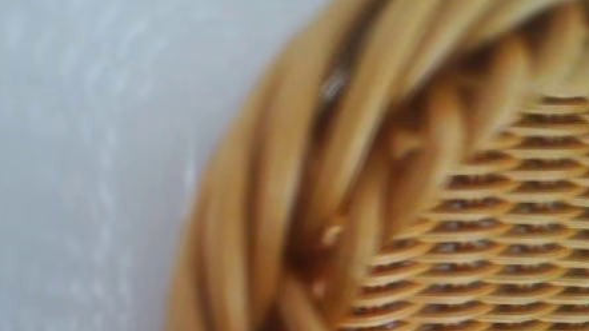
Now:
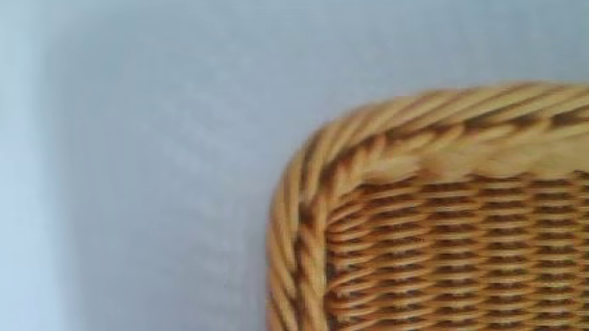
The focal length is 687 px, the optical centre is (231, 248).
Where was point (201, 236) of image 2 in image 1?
[43, 171]
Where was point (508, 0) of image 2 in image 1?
out of view
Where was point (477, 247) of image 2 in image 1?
[508, 210]
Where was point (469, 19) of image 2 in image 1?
out of view
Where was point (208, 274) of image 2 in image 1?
[55, 238]
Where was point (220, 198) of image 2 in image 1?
[82, 99]
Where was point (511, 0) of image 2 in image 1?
out of view
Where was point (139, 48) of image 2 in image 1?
out of view
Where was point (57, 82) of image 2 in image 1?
out of view
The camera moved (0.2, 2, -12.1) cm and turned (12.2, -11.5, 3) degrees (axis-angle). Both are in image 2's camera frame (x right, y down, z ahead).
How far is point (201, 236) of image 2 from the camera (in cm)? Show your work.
Match in image 1: (43, 171)
Lens distortion: small
Without the rotation = (43, 171) rotated by (-12.2, 11.5, -3) degrees = (186, 324)
Shift in y = 324 - 236 = 88 px
Pixels from centre = 324 - 248 = 76 px
Depth = (focal length × move down - pixels from centre × move ahead) / shift = (687 × 2 - 76 × (-12.1)) / 88 = (1374 - (-919.6)) / 88 = 2293.6 / 88 = 26.1 cm
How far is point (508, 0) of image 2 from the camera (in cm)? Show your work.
Match in image 1: out of view, so can't triangulate
Depth by eye ≈ 26.5 cm
